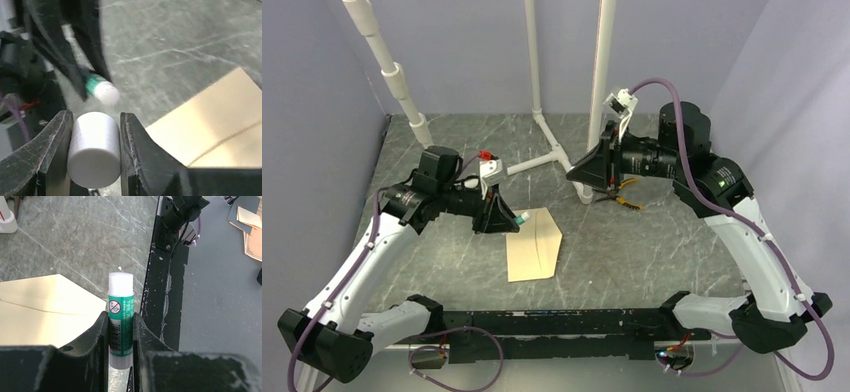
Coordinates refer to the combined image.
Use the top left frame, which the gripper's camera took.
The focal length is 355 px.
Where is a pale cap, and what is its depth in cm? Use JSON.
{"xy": [94, 141], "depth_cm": 12.1}
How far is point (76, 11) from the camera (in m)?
0.30
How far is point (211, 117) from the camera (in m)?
0.55
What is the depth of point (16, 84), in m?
0.59
